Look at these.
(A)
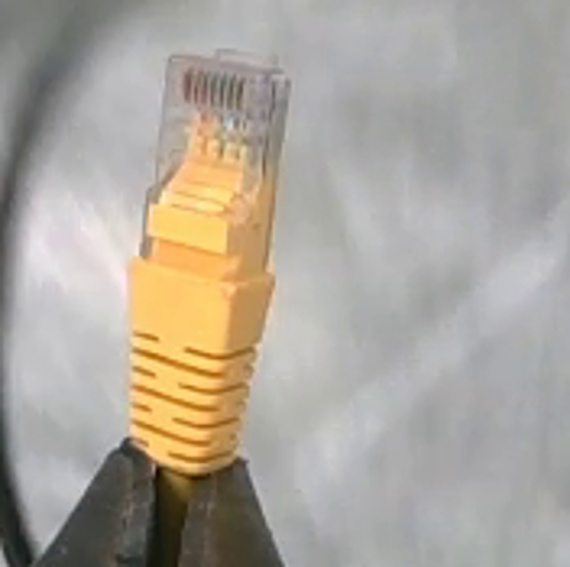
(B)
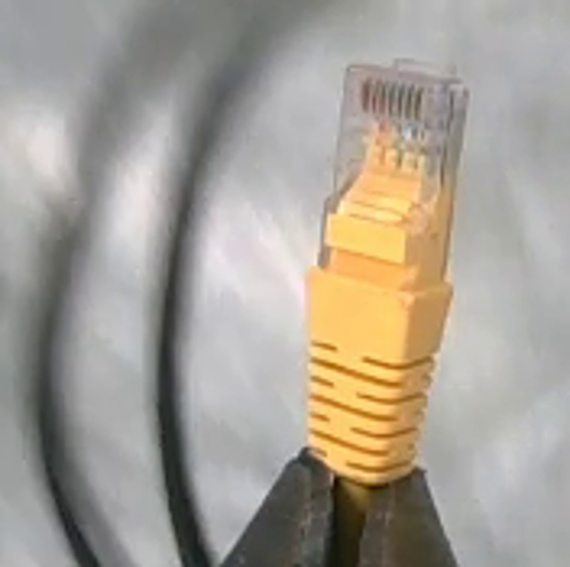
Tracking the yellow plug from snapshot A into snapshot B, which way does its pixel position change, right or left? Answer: right
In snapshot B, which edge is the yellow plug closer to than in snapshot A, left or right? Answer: right
